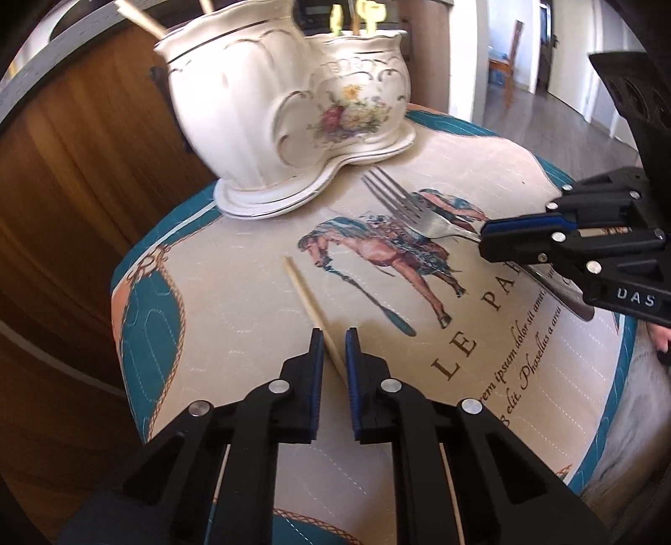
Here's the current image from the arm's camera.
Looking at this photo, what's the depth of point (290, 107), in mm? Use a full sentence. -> Measured from the camera, point (290, 107) is 116mm away.
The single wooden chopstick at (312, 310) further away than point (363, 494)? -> yes
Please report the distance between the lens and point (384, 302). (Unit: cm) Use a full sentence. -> Point (384, 302) has a depth from the camera of 13.9cm.
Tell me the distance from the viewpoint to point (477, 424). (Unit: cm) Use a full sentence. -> In this image, the depth of point (477, 424) is roughly 5.7cm.
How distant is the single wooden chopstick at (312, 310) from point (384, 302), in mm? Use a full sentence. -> The single wooden chopstick at (312, 310) lies at a distance from point (384, 302) of about 40mm.
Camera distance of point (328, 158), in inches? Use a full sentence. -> The camera is separated from point (328, 158) by 7.0in.
